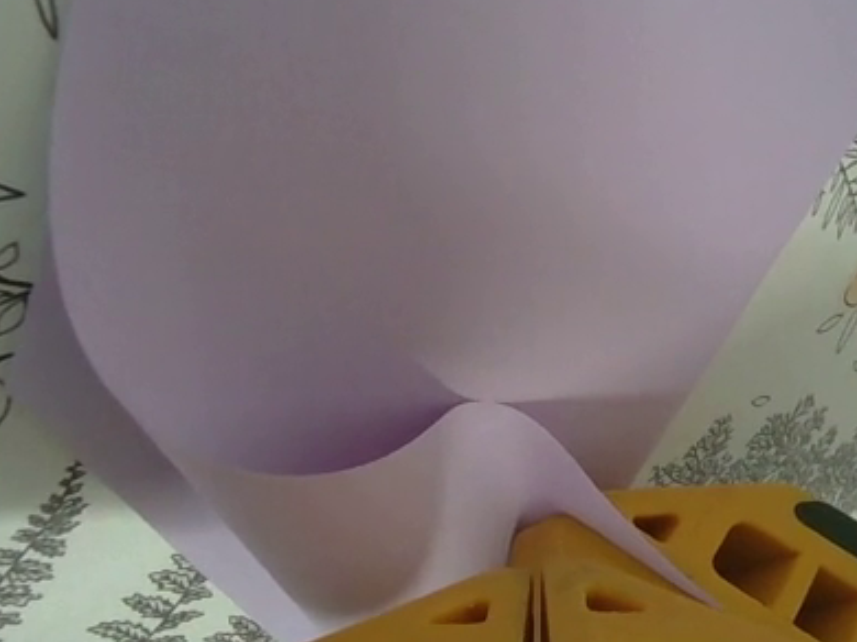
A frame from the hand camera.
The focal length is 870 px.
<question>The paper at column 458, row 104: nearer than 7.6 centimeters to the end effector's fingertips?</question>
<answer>yes</answer>
